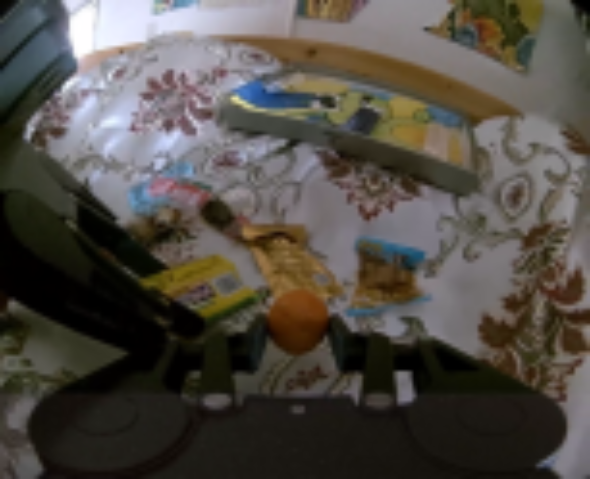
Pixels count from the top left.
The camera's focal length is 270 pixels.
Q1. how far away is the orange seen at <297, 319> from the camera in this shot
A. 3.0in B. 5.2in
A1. B

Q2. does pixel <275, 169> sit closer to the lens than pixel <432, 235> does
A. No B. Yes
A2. A

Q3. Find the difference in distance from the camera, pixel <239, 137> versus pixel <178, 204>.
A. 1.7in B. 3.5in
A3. B

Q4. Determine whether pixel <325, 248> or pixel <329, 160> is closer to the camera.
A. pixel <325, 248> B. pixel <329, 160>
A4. A

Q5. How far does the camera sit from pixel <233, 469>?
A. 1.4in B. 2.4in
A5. A

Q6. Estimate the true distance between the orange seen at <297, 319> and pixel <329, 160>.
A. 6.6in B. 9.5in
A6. B

